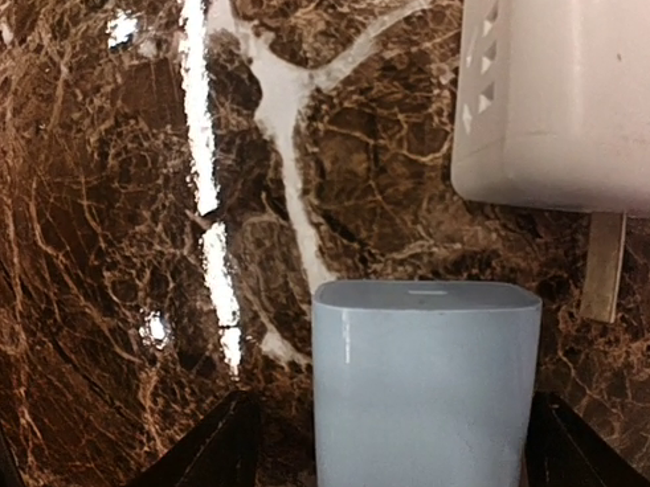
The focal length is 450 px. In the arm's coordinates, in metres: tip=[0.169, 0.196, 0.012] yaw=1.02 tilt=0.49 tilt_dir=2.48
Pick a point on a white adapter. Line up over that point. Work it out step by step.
White adapter: pixel (645, 74)
Where the gripper would land: (394, 417)
Gap right in the image ≈ 0.026 m
Gap up in the image ≈ 0.062 m
Image right, in the arm's axes = (cos(yaw), sin(yaw)) = (cos(1.02), sin(1.02)) = (0.523, 0.852)
Image up, in the arm's axes = (-sin(yaw), cos(yaw)) = (-0.852, 0.523)
Move = gap right · image right + gap up · image up = 0.026 · (0.523, 0.852) + 0.062 · (-0.852, 0.523) = (-0.039, 0.055) m
Goal = tip + move = (0.169, 0.196) + (-0.039, 0.055) = (0.130, 0.251) m
Distance to move = √((-0.039)² + 0.055²) = 0.067 m
Already lined up (within 0.02 m)? 0.067 ≥ 0.02, so no
